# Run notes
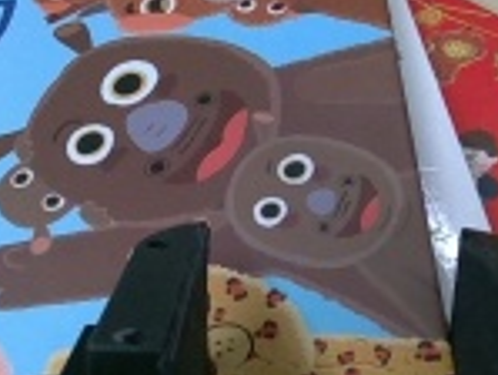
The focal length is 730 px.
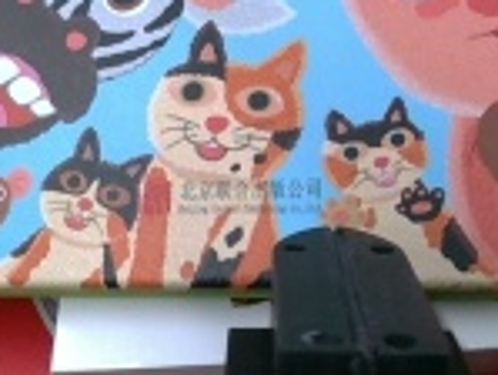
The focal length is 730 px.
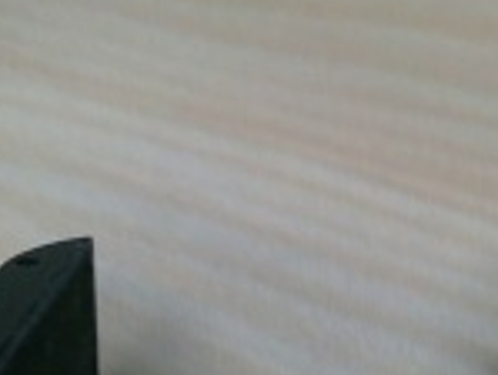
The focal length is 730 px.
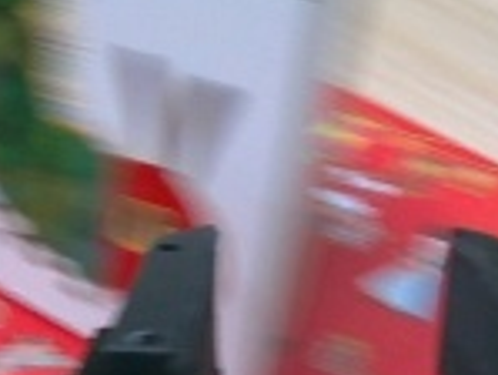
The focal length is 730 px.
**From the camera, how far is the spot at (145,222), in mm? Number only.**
155

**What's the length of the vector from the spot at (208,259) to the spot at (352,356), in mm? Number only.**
94

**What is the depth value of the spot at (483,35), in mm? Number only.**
273

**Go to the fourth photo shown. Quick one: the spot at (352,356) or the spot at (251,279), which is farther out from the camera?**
spot at (352,356)

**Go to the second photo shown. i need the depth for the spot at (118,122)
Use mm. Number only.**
105

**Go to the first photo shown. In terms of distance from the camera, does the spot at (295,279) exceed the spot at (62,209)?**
No.

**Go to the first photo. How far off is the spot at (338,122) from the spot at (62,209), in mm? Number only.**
52

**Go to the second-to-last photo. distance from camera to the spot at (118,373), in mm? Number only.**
107

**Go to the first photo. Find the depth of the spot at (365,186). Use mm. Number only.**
113

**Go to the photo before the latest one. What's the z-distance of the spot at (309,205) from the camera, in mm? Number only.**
125

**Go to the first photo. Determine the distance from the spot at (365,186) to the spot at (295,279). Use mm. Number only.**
19

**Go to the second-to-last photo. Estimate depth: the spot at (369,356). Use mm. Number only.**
109

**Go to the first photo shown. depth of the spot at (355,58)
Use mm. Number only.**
140

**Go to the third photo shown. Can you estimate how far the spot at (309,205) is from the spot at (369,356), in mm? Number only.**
29

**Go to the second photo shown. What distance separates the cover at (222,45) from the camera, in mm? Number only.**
107

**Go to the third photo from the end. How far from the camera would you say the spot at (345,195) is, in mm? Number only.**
98

